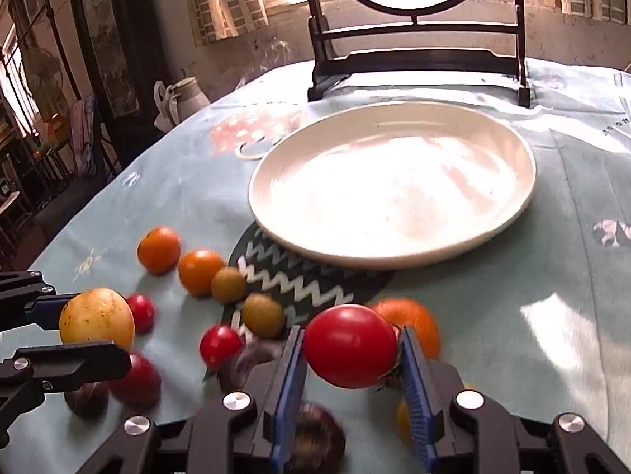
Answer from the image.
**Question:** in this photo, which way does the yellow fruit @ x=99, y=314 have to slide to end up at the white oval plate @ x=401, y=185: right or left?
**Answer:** right

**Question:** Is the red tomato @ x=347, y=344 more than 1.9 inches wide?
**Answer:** no

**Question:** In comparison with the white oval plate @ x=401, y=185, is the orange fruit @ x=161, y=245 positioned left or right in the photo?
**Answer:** left

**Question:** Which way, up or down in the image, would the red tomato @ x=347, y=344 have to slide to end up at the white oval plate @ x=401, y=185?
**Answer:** up

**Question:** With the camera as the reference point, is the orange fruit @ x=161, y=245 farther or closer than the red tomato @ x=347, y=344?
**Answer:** farther

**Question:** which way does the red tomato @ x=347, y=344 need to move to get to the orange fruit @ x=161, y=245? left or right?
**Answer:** left

